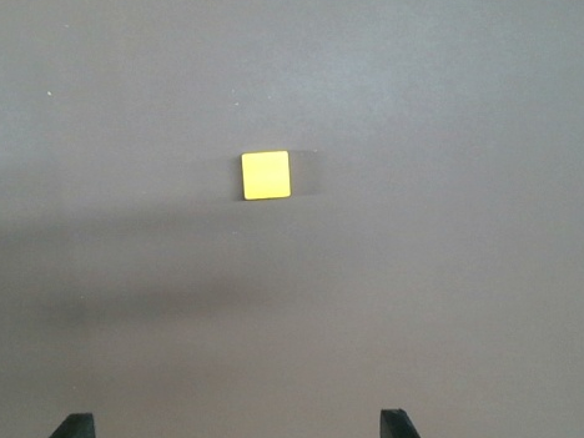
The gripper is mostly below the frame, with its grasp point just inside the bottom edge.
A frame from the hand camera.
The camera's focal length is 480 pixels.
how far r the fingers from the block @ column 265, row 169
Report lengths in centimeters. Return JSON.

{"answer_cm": 39}

